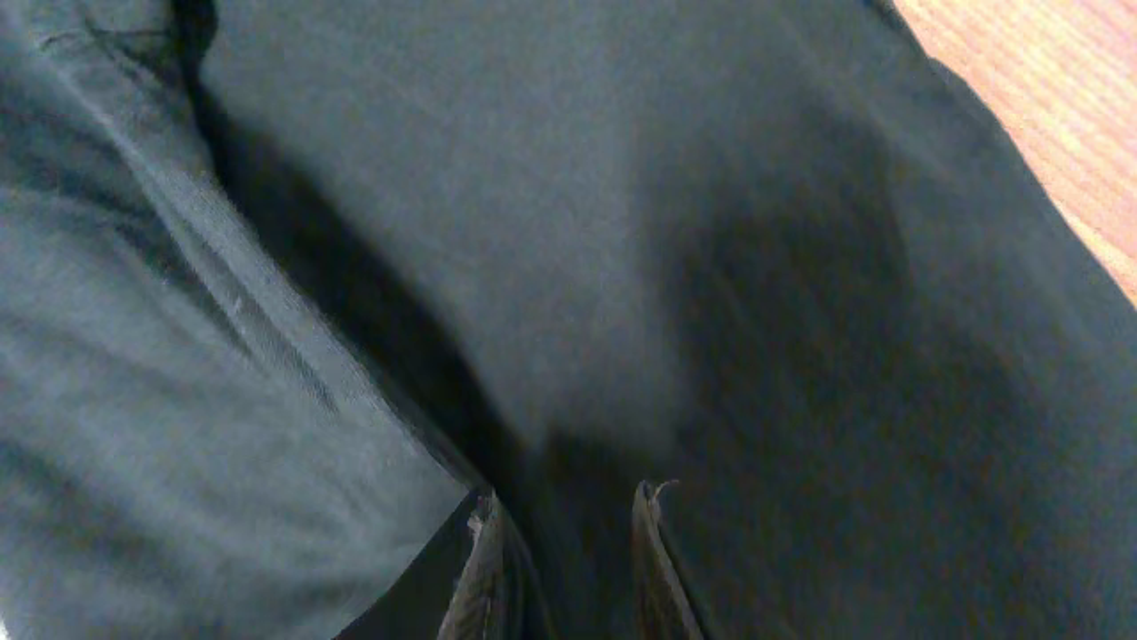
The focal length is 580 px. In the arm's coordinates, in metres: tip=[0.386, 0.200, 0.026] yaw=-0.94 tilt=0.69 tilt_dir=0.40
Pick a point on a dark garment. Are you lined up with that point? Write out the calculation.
Dark garment: pixel (658, 237)
Going straight down, the gripper lands at: (534, 510)
Offset right in the picture: about 0.030 m
Offset up in the picture: about 0.066 m
Picture right, in the arm's axes = (cos(yaw), sin(yaw)) = (cos(-0.94), sin(-0.94)) = (0.590, -0.808)
Picture up, in the arm's axes = (-sin(yaw), cos(yaw)) = (0.808, 0.590)
Move = offset right * picture right + offset up * picture up = 0.030 * (0.590, -0.808) + 0.066 * (0.808, 0.590) = (0.071, 0.015) m
Goal = tip + move = (0.386, 0.200) + (0.071, 0.015) = (0.457, 0.215) m
Length of the move = sqrt(0.071^2 + 0.015^2) = 0.073 m
Lined up (within 0.02 m)? 0.073 >= 0.02, so no
